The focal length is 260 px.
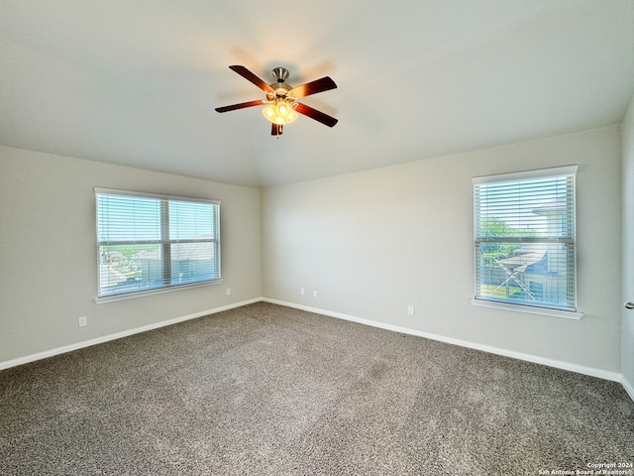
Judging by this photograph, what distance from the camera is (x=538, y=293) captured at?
2953 millimetres

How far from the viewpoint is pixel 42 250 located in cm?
315

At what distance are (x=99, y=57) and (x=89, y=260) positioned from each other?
2.51 metres

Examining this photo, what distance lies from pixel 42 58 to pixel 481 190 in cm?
462

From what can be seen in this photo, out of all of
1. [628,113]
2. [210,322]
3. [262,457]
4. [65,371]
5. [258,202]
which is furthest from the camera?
[258,202]

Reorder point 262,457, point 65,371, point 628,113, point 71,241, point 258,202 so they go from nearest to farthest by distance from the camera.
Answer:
1. point 262,457
2. point 628,113
3. point 65,371
4. point 71,241
5. point 258,202

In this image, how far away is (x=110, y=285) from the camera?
3.67 metres

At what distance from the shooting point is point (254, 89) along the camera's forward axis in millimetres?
2766

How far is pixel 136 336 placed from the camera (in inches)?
149

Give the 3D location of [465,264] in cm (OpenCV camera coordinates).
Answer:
(191, 34, 338)

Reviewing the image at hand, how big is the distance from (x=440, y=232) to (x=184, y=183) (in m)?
4.12

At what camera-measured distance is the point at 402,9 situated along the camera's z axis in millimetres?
1790

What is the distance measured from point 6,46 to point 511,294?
5.36 m

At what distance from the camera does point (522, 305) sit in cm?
299

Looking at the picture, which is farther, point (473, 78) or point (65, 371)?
point (65, 371)

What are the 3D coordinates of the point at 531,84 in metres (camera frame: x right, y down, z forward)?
(1.91, -1.36, 2.33)

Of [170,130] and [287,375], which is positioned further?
[170,130]

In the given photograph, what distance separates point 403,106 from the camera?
288cm

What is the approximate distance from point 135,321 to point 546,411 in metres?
4.92

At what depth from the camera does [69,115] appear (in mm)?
2834

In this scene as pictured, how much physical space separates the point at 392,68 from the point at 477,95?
899 millimetres

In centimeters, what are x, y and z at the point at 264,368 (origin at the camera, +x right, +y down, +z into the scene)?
(-57, 142, 286)

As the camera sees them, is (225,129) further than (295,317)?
No
